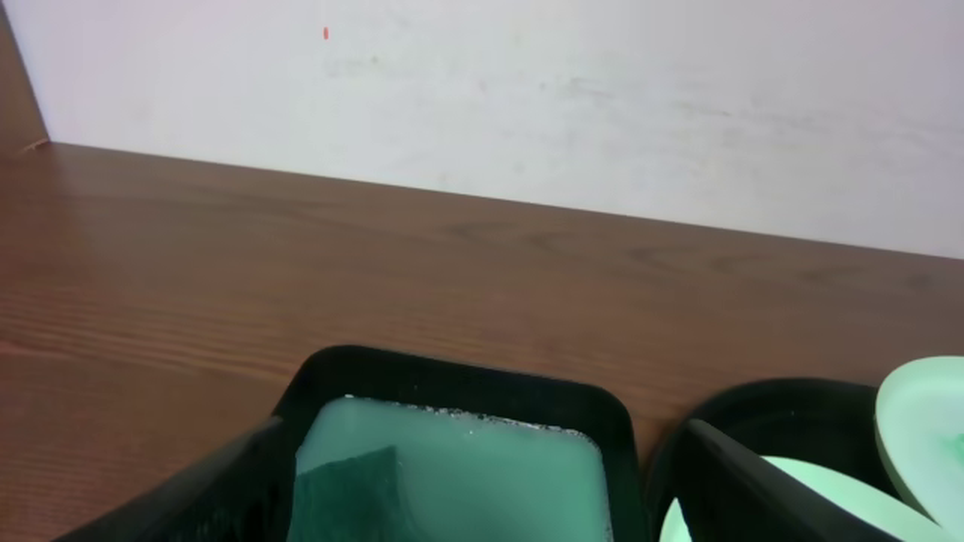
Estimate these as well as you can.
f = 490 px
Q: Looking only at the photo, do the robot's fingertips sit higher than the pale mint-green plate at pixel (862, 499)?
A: Yes.
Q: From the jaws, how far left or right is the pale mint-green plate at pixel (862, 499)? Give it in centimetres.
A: Maybe 21 centimetres right.
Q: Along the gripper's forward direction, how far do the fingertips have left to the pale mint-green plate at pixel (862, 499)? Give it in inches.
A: About 5 inches along the axis.
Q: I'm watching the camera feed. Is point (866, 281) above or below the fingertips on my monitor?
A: Point (866, 281) appears above the fingertips in the photo.
